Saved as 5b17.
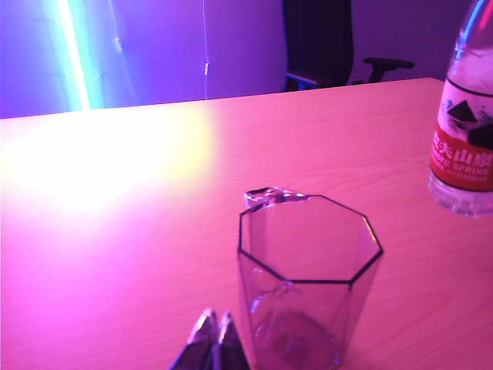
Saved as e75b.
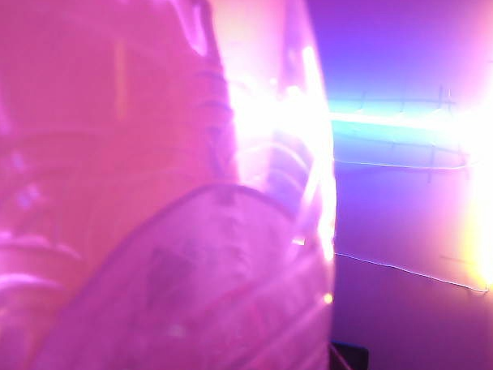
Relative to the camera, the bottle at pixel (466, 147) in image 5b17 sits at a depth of 258 mm.
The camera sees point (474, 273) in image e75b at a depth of 1497 mm.
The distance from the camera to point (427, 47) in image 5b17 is 2368 mm.
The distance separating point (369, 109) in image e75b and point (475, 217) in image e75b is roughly 622 mm.
